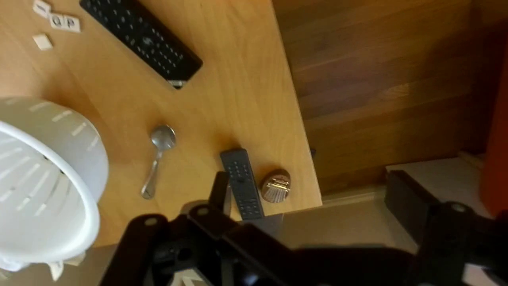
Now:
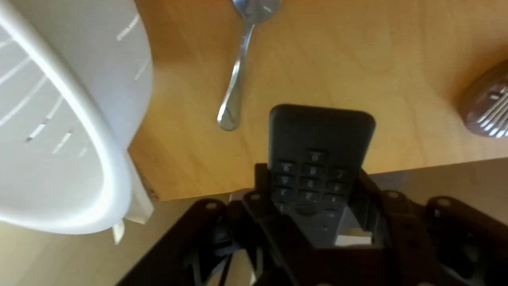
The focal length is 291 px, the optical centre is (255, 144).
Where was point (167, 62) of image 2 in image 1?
[114, 164]
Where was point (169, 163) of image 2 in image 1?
[105, 219]
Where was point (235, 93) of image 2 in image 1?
[152, 180]
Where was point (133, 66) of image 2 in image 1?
[103, 176]
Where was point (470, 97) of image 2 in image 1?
[260, 187]
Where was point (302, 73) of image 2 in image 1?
[187, 172]
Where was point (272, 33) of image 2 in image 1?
[172, 154]
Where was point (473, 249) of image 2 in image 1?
on the gripper
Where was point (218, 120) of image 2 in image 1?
[141, 193]
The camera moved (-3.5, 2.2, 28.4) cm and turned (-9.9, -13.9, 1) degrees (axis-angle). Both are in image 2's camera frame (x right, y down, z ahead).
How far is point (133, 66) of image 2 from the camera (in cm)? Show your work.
In image 1: (103, 176)
Lens distortion: small
With the camera's turn undone = (103, 176) rotated by (9.9, 13.9, -1) degrees = (185, 127)
Shift in y = 127 - 66 = 61 px
Pixels from centre = 127 - 144 = -17 px
Depth = (focal length · move down - pixels from centre · move ahead) / shift = (291 · 2.2 - (-17) · 28.4) / 61 = (640.2 - (-482.8)) / 61 = 1123 / 61 = 18.4 cm
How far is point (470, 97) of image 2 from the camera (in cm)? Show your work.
In image 1: (260, 187)
Lens distortion: small
With the camera's turn undone = (260, 187) rotated by (9.9, 13.9, -1) degrees = (332, 136)
Shift in x = 332 - 470 = -138 px
Pixels from centre = 332 - 255 = 77 px
Depth = (focal length · move right - pixels from centre · move ahead) / shift = (291 · (-3.5) - 77 · 28.4) / (-138) = (-1018.5 - 2186.8) / (-138) = -3205.3 / (-138) = 23.2 cm
